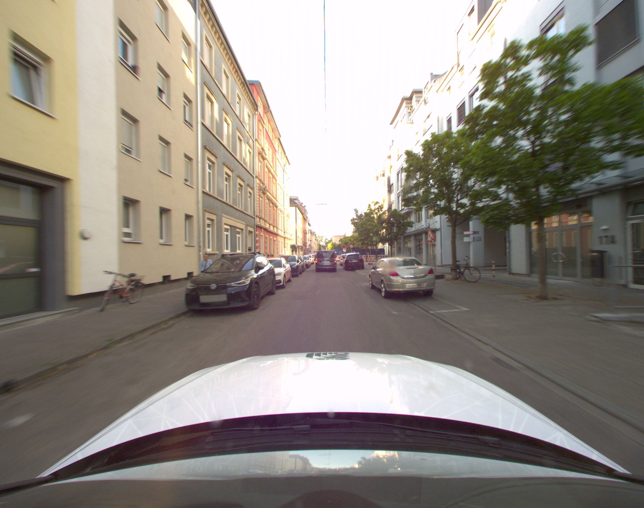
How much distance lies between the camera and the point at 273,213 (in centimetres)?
3252

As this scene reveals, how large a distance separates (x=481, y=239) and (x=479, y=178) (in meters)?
13.3

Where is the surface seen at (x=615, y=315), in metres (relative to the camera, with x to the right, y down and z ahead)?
(5.96, 1.23, 5.31)

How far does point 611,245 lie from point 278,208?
3190 centimetres

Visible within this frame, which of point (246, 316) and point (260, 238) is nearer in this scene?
point (246, 316)

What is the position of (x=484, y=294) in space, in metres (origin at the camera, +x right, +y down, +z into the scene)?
(5.33, 1.31, 8.61)

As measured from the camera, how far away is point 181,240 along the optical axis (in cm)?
1148

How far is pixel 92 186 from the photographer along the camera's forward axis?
284 inches

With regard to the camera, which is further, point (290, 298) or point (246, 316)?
point (290, 298)

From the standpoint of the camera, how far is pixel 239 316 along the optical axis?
676 centimetres

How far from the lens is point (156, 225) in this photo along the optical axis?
9827mm

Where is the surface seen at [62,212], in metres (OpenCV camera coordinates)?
(-6.37, -1.01, 6.49)

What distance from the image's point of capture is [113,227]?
786 centimetres

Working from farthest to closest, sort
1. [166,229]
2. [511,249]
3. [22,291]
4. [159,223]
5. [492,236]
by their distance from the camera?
1. [492,236]
2. [511,249]
3. [166,229]
4. [159,223]
5. [22,291]

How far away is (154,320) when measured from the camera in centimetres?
634

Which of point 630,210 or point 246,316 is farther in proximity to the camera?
point 630,210

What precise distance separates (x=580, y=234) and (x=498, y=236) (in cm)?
1289

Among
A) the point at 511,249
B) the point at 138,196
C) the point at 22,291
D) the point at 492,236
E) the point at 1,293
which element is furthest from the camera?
the point at 492,236

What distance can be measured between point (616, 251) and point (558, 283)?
203 centimetres

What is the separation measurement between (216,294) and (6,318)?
4.09m

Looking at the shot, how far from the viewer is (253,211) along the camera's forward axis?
2341cm

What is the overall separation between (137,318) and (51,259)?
2.48 m

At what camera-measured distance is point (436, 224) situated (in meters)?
24.2
